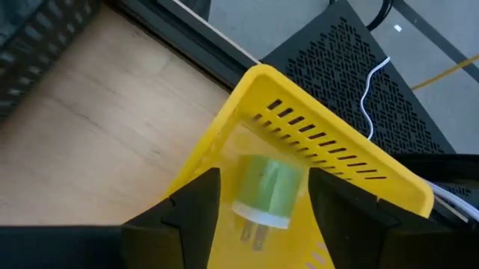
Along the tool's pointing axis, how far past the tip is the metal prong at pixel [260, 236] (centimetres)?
That'd be 2.0 cm.

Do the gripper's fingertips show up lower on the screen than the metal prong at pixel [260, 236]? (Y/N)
N.

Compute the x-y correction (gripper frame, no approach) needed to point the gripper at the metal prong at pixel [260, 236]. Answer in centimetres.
The gripper should go 0.1 cm to the right and 5.4 cm down.

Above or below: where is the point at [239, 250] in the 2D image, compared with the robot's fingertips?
In the 2D image, the point at [239, 250] is below the robot's fingertips.

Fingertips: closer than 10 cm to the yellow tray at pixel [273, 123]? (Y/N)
Y

